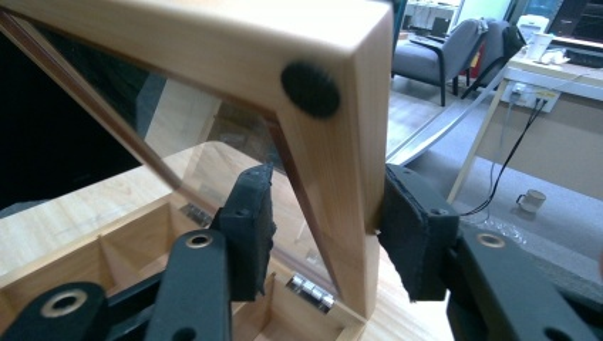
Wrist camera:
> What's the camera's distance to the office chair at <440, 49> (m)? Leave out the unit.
2.578
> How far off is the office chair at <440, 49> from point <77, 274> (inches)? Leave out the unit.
114.4
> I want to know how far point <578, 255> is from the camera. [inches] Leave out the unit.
55.3
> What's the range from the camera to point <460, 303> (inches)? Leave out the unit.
2.7
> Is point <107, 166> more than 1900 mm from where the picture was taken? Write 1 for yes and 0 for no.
0
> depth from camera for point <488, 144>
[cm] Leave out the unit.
136.5
